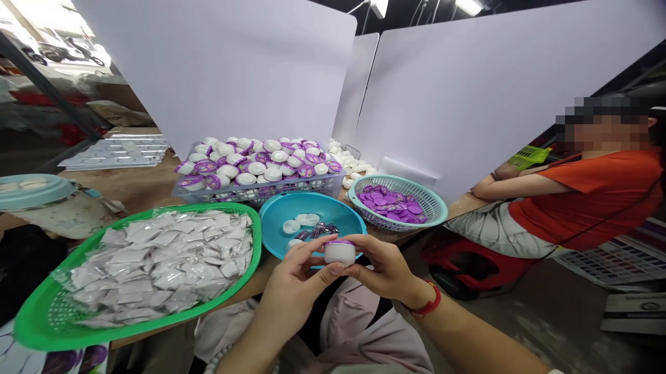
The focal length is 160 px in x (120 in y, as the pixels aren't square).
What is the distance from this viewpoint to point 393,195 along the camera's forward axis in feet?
2.033

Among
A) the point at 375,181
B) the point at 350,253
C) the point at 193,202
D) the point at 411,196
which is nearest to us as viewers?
the point at 350,253

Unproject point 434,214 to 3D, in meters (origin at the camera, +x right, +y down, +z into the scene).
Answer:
(0.329, 0.109, 0.520)

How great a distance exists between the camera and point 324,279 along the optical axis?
18.4cm

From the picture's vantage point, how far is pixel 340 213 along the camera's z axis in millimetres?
468

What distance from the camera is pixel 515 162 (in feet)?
3.467

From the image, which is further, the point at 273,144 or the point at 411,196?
the point at 411,196

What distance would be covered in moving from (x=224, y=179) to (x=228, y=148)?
11.9cm

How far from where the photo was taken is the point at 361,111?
2.462 feet

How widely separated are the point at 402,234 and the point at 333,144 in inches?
26.40

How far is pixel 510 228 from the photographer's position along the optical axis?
754mm

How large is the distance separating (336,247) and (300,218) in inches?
10.40

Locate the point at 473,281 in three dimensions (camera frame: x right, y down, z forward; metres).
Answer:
(0.865, 0.753, 0.994)

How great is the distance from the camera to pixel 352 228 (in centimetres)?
44.6

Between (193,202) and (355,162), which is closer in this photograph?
(193,202)

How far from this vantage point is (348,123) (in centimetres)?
79.9

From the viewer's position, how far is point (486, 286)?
0.984 metres

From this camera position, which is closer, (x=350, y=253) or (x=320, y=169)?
(x=350, y=253)

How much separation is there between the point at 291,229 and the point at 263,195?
0.492 ft

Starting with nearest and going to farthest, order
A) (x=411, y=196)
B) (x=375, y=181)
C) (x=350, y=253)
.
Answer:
(x=350, y=253) < (x=411, y=196) < (x=375, y=181)

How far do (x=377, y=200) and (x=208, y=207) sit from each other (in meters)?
0.508

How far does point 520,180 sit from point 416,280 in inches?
31.84

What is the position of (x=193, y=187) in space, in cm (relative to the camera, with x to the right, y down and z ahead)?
(-29.6, -0.3, 34.7)
